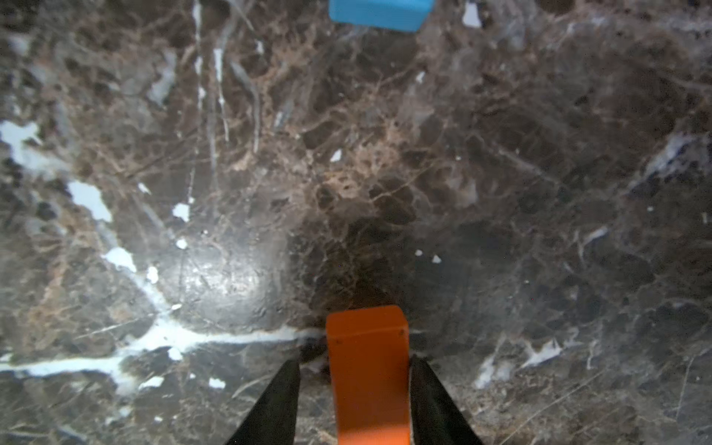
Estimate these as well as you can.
What is the up/down distance the TCP must travel in the tool frame to align with the small orange block at pixel (368, 347)? Tell me briefly.

A correction of 0.013 m up.

Sideways adjustment for the small orange block at pixel (368, 347)? Tell me briefly.

From here, 0.005 m to the right.

